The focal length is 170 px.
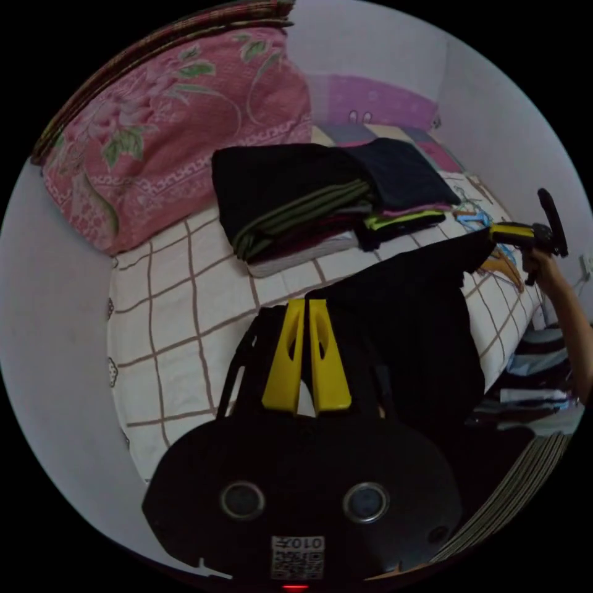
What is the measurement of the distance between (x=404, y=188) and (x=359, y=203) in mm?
142

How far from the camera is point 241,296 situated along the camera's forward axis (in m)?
0.441

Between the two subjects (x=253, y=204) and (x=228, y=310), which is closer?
(x=253, y=204)

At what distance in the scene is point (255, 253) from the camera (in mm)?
325

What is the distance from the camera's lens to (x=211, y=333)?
409 millimetres

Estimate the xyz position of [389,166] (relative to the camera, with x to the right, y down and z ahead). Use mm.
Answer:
(241, -360, 336)

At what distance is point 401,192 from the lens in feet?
1.047

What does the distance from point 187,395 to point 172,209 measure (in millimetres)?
566

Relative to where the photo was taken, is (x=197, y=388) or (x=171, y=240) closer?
(x=197, y=388)

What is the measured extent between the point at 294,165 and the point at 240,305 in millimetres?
362

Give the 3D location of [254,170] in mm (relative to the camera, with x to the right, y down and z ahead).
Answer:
(-96, -288, 306)

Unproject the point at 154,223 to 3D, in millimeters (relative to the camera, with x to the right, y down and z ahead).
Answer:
(-502, -276, 440)

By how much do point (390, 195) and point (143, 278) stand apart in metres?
0.809

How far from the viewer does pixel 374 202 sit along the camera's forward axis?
326 mm

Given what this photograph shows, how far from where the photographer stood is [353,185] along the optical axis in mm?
288

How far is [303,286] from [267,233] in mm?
184

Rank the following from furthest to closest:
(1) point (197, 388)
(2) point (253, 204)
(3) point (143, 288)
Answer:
(3) point (143, 288), (1) point (197, 388), (2) point (253, 204)

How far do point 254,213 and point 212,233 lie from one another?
33.7 cm

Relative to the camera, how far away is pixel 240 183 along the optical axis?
0.996 feet

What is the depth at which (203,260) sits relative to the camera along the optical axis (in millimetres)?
489

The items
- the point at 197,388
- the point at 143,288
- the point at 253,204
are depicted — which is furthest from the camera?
the point at 143,288

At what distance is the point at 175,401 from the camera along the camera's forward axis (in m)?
0.350

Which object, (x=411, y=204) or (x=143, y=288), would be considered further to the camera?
(x=143, y=288)
